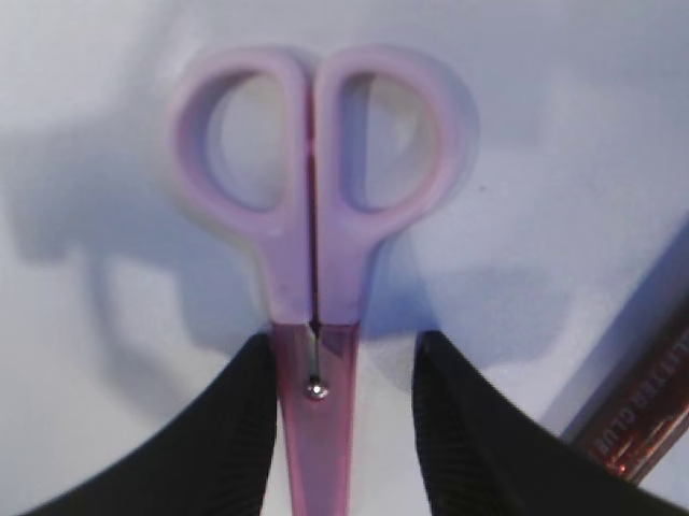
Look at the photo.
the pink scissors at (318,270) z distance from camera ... 4 inches
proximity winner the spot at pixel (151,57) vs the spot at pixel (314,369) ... The spot at pixel (151,57)
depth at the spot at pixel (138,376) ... 5 inches
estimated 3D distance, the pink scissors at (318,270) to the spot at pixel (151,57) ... 2 inches
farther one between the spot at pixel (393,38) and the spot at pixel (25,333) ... The spot at pixel (25,333)
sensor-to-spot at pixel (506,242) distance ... 4 inches
